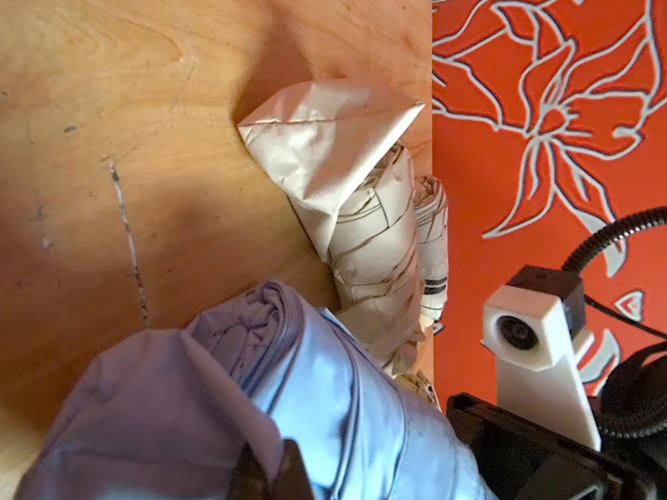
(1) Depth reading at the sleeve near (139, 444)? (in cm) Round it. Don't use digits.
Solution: Nine centimetres.
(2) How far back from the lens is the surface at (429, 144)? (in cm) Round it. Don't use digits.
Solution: Sixty-two centimetres.
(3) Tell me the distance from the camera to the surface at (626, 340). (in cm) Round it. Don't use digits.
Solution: Seventy centimetres.
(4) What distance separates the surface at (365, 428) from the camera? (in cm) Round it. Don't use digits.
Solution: Fifteen centimetres.
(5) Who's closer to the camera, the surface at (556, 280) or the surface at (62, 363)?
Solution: The surface at (62, 363).
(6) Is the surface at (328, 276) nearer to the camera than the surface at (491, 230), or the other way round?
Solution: The surface at (328, 276).
